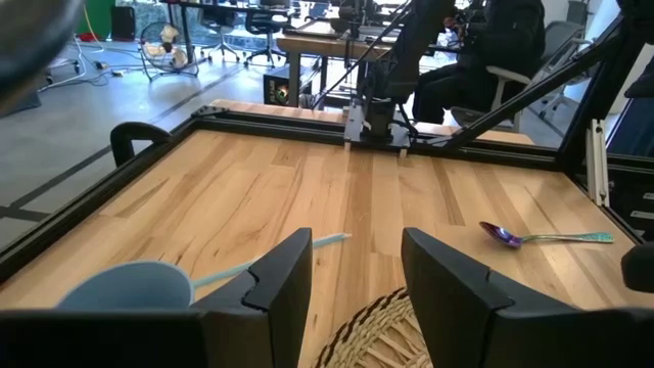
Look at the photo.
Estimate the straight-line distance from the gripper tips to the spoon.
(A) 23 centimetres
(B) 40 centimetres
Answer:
B
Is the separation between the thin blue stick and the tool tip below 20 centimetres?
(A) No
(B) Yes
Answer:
A
